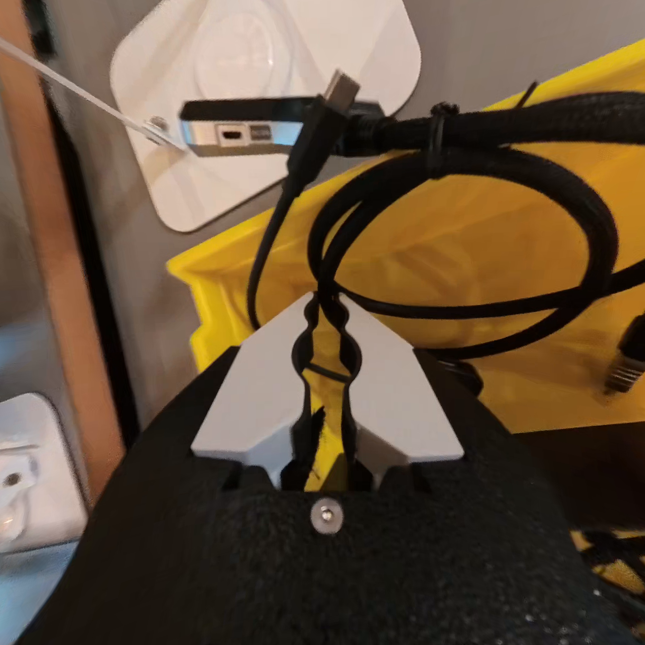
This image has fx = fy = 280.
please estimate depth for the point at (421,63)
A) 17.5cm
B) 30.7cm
A)
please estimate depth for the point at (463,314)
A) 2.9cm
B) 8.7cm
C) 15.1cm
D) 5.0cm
C)
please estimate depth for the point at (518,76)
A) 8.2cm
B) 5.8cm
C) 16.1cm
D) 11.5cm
C)
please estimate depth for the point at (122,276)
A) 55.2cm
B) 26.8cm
B)
